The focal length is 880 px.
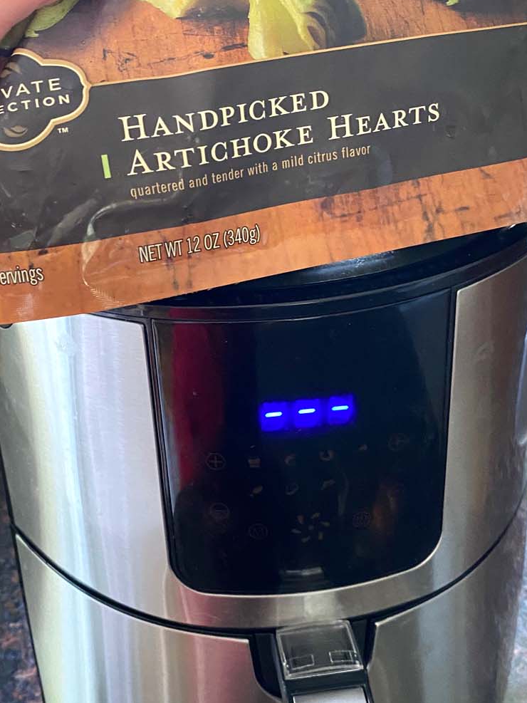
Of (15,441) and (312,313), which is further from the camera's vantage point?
(15,441)

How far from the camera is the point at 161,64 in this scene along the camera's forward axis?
13.1 inches

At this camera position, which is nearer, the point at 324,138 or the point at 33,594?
the point at 324,138

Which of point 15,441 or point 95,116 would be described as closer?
point 95,116

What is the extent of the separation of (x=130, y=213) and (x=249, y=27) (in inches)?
3.4

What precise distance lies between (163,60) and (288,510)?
0.69ft

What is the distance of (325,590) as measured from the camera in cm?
44

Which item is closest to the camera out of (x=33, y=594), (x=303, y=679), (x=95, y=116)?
(x=95, y=116)

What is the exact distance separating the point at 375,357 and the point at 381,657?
0.55 feet

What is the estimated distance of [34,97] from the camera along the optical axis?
13.0 inches

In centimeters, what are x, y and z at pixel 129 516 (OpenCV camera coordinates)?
(-6, 8, 42)

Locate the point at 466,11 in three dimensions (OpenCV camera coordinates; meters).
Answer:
(0.08, -0.14, 0.36)

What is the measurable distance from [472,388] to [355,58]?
0.17m

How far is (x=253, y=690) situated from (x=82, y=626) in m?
0.10

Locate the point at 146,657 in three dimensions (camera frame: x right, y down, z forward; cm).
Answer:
(-6, 16, 46)

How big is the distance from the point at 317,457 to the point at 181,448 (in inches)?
2.5

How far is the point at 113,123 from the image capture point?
332 millimetres

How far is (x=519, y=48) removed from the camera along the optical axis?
375mm

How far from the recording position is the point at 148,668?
46 centimetres

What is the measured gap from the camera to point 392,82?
14.0 inches

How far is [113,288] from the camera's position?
1.14 feet

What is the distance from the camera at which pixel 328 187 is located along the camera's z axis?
0.36 metres

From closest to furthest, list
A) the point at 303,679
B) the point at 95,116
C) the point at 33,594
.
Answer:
the point at 95,116 → the point at 303,679 → the point at 33,594
